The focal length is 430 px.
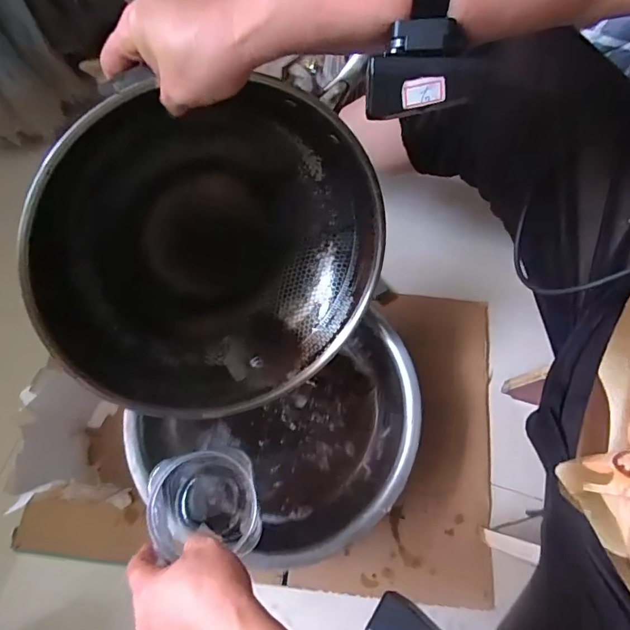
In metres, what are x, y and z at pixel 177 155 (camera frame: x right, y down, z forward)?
(-0.134, -0.156, 0.423)

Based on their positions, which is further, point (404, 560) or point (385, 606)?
point (404, 560)

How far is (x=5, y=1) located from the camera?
0.624 meters

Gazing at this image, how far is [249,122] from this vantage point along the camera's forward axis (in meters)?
0.407

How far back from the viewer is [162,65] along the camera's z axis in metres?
0.285

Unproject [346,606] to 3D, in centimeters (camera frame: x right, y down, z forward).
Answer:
(4.2, 38.7, 57.5)

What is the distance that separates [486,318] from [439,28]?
1.795 ft

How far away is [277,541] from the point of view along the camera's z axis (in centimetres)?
57.3

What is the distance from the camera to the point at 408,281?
713 millimetres

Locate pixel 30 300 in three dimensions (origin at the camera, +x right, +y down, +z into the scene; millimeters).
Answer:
(-223, -11, 340)

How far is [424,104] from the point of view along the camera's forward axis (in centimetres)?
24.7

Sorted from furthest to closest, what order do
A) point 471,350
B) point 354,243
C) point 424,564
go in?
point 471,350 > point 424,564 > point 354,243

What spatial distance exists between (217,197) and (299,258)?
11.6 cm

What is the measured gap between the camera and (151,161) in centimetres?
42.0

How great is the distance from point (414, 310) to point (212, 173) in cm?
39.1

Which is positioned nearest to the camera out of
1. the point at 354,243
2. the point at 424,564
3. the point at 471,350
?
the point at 354,243

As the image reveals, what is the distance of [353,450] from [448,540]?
0.183 metres

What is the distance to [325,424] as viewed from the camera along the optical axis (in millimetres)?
625

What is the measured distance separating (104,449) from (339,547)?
360 mm

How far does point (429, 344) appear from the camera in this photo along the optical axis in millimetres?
681

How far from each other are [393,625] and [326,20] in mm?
340

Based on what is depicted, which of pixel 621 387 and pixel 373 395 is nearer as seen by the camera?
pixel 621 387
